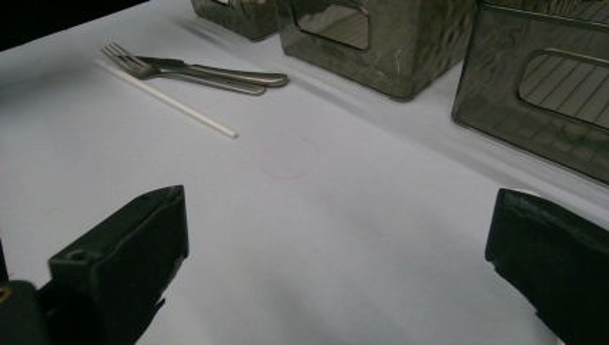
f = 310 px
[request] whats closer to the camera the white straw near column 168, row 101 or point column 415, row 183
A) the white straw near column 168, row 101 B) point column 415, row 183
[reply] B
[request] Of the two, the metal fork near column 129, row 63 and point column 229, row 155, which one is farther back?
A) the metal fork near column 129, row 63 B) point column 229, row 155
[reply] A
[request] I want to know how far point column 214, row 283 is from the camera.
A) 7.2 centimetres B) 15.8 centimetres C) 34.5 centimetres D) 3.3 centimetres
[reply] B
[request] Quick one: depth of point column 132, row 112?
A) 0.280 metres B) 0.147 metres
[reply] A
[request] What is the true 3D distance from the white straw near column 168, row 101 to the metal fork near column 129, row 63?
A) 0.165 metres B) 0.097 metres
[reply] B
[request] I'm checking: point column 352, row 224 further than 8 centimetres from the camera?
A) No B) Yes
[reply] B
